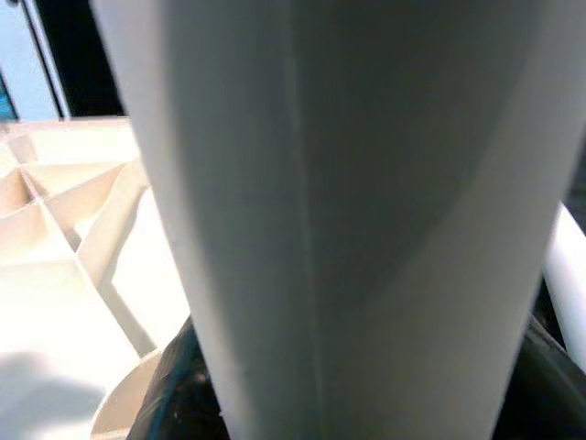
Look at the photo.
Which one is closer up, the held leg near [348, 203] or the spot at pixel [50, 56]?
That's the held leg near [348, 203].
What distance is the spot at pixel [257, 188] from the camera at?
That's 0.045 meters.
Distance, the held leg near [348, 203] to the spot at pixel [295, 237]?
roughly 0.008 meters
